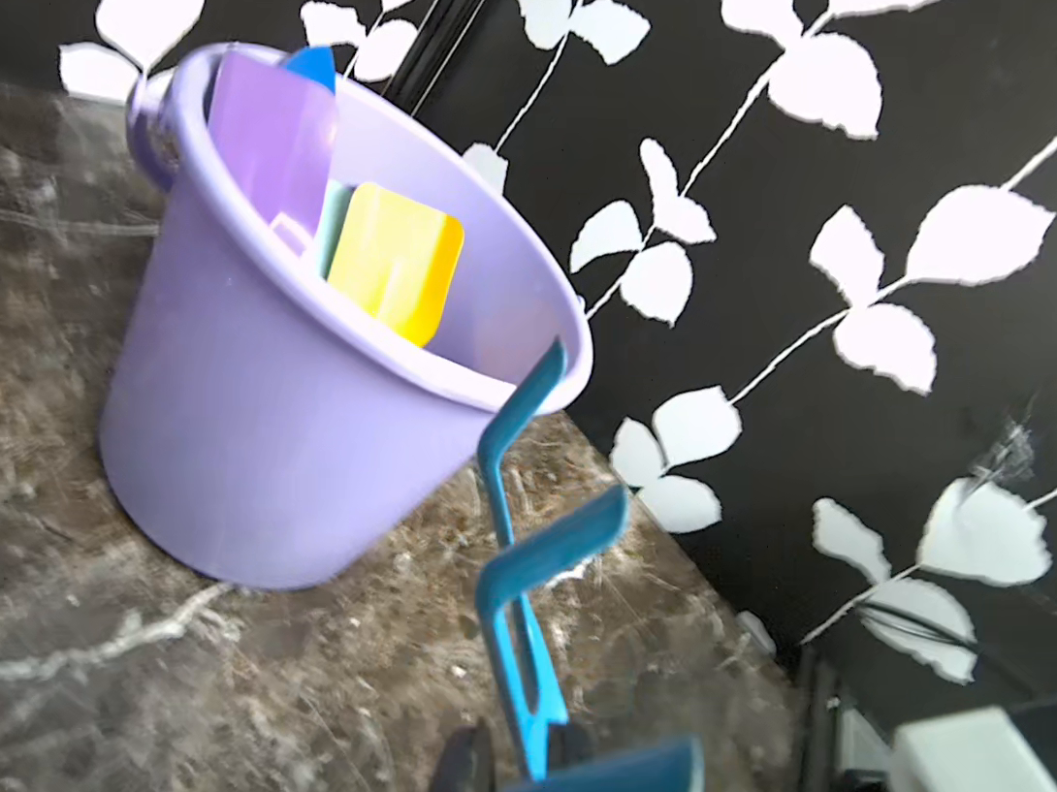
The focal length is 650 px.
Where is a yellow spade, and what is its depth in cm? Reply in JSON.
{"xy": [396, 250], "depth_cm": 37.5}
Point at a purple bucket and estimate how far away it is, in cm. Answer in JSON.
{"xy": [286, 425], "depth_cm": 24.8}
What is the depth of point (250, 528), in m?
0.286
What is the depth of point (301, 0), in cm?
60.9
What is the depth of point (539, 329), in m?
0.361
